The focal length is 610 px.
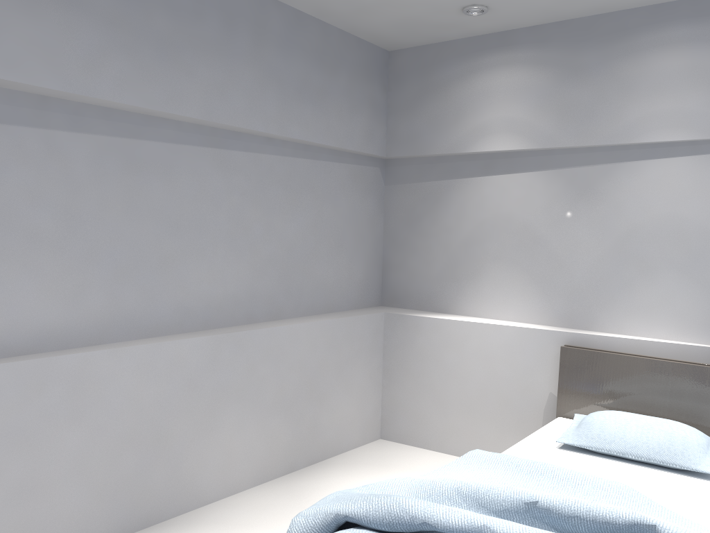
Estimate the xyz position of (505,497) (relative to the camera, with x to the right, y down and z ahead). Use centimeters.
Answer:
(53, 80, 215)

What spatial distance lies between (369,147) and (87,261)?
2144mm

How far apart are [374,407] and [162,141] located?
2287mm

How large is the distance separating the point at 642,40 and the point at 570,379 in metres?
1.94

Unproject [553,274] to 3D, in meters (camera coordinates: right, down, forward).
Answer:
(1.24, 0.05, 3.83)

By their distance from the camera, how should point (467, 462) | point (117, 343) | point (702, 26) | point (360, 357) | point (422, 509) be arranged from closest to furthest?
point (422, 509) < point (467, 462) < point (117, 343) < point (702, 26) < point (360, 357)

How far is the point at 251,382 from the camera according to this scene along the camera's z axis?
342cm

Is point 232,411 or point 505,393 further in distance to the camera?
point 505,393

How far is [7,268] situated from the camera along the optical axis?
253cm

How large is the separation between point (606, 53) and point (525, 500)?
2621mm

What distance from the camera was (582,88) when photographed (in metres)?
3.62

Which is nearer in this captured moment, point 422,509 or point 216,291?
point 422,509

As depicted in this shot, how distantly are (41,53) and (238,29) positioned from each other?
3.62ft

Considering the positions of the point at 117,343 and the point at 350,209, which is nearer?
the point at 117,343

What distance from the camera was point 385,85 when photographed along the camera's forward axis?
14.4ft

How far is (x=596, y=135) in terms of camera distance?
11.8 feet

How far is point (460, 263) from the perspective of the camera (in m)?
4.23

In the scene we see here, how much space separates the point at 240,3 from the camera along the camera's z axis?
3.25 meters

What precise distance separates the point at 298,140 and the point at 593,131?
68.5 inches

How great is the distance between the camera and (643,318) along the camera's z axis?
11.5 ft

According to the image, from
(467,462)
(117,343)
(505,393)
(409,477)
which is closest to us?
(409,477)

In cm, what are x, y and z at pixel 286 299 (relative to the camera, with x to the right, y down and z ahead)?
(-43, 21, 384)

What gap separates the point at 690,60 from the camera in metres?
3.29
